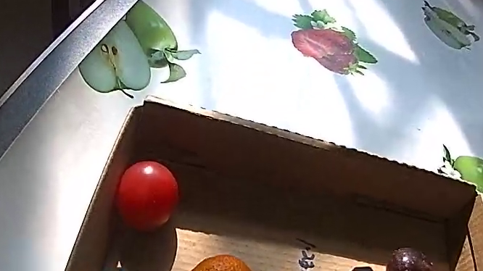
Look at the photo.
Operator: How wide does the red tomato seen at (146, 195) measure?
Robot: Close to 3 cm.
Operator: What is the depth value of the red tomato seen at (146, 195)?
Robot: I'd estimate 20 cm.
